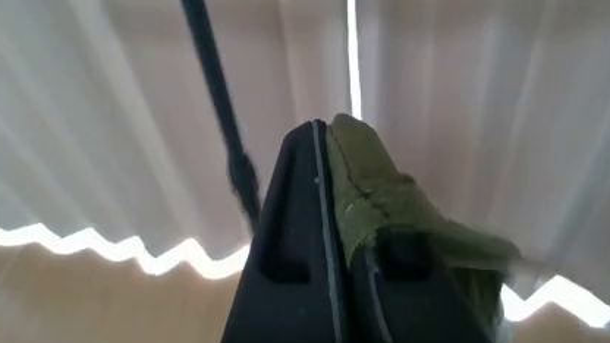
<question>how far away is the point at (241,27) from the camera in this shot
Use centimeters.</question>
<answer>71.9</answer>
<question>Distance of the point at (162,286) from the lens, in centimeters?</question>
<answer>134.3</answer>
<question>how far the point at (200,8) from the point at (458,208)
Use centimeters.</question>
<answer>73.6</answer>
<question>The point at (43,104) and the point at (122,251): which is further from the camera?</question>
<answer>point at (122,251)</answer>
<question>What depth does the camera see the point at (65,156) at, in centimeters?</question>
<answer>108.5</answer>
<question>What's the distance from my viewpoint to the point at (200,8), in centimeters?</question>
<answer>36.5</answer>
